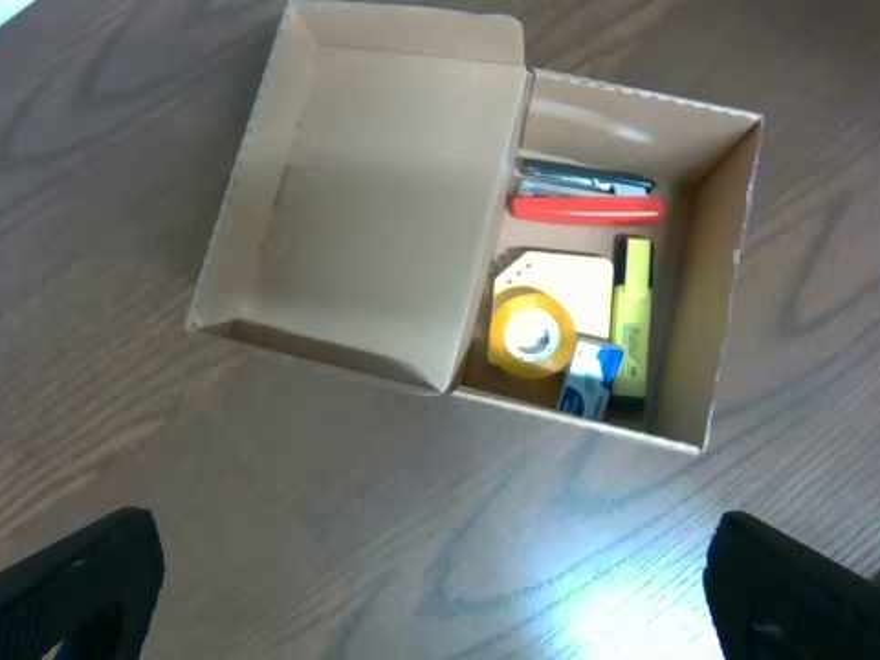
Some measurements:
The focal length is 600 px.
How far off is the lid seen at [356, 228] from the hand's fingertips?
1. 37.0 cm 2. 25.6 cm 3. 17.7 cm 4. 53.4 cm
2. 25.6 cm
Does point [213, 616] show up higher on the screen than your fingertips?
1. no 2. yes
1. no
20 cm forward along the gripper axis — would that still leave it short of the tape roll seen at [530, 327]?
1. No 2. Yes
2. Yes
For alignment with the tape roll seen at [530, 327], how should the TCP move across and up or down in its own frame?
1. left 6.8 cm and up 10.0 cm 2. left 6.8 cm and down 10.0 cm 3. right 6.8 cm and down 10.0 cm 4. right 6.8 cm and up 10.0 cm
3. right 6.8 cm and down 10.0 cm
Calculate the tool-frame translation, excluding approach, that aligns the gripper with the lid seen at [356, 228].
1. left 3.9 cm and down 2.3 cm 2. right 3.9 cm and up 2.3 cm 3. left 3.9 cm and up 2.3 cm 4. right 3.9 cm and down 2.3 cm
1. left 3.9 cm and down 2.3 cm
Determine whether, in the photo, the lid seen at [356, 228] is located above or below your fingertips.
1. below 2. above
2. above
